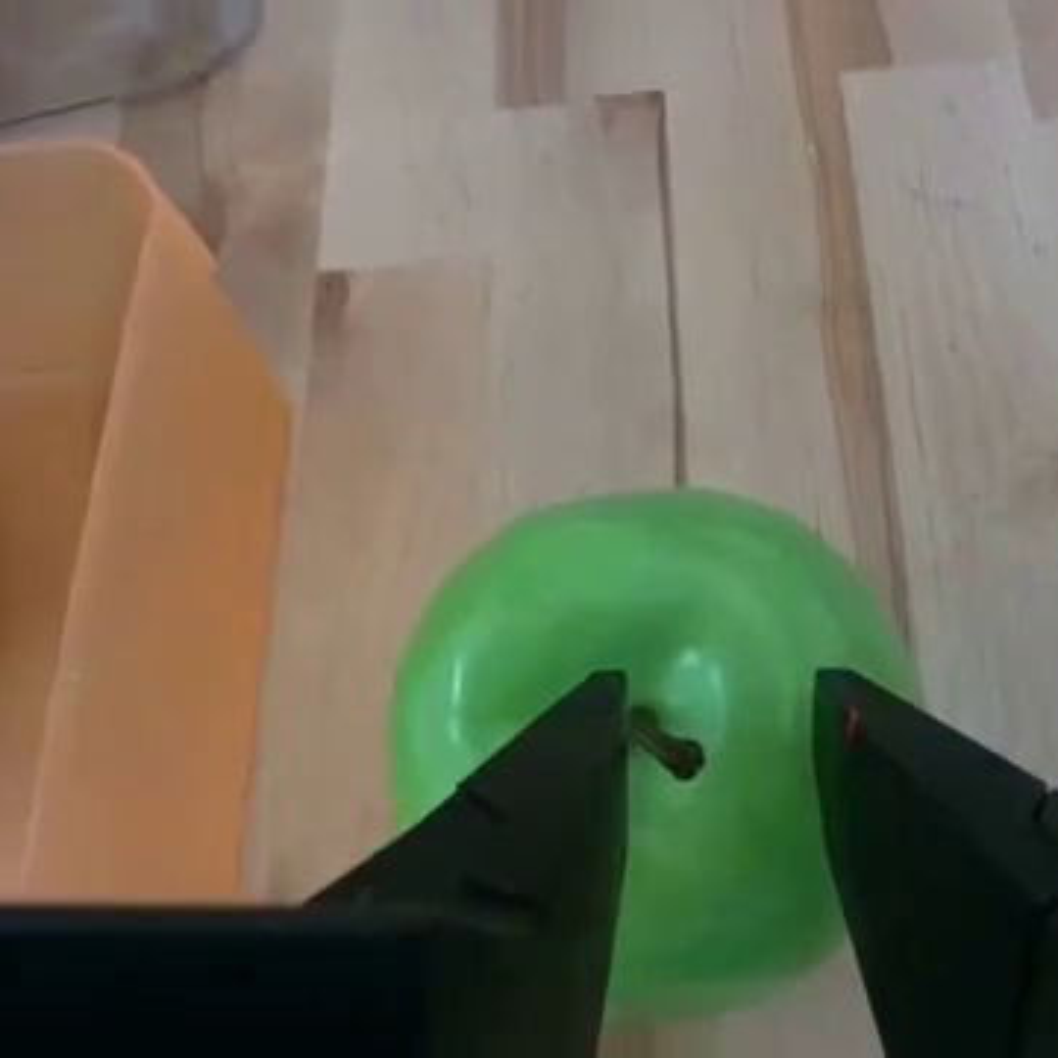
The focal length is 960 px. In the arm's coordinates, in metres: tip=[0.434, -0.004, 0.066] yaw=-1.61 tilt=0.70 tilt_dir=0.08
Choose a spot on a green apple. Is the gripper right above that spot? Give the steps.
Green apple: pixel (706, 627)
Where the gripper would land: (728, 714)
Offset right in the image ≈ -0.002 m
Offset up in the image ≈ 0.011 m
Image right, in the arm's axes = (cos(yaw), sin(yaw)) = (cos(-1.61), sin(-1.61)) = (-0.039, -0.999)
Image up, in the arm's axes = (-sin(yaw), cos(yaw)) = (0.999, -0.039)
Move = offset right × image right + offset up × image up = -0.002 × (-0.039, -0.999) + 0.011 × (0.999, -0.039) = (0.011, 0.002) m
New position = tip + move = (0.434, -0.004) + (0.011, 0.002) = (0.445, -0.002) m
Length of the move = √(0.011² + 0.002²) = 0.011 m
Lined up (within 0.02 m)? 0.011 < 0.02, so yes
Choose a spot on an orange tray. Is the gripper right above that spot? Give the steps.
Orange tray: pixel (133, 589)
Where the gripper would land: (728, 714)
Offset right in the image ≈ -0.093 m
Offset up in the image ≈ 0.023 m
Image right, in the arm's axes = (cos(yaw), sin(yaw)) = (cos(-1.61), sin(-1.61)) = (-0.039, -0.999)
Image up, in the arm's axes = (-sin(yaw), cos(yaw)) = (0.999, -0.039)
Move = offset right × image right + offset up × image up = -0.093 × (-0.039, -0.999) + 0.023 × (0.999, -0.039) = (0.027, 0.092) m
New position = tip + move = (0.434, -0.004) + (0.027, 0.092) = (0.461, 0.088) m
Length of the move = √(0.027² + 0.092²) = 0.096 m
Lined up (within 0.02 m)? 0.096 ≥ 0.02, so no
